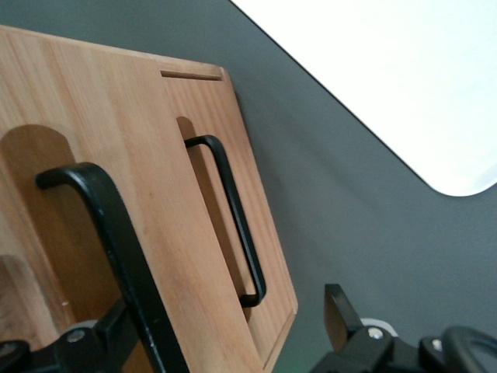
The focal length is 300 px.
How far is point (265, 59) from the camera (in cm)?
35.3
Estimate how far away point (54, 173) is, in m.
0.125
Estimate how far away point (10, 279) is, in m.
0.123
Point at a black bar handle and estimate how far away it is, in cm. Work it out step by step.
Location: (95, 186)
Edges: (64, 166), (182, 353)
Size in pixels = √((182 − 64)² + (353 − 166)²) = 221 px
Physical size ≈ 9.5 cm
Depth = focal length × physical size / size in pixels = 300 × 9.5 / 221 = 12.9 cm
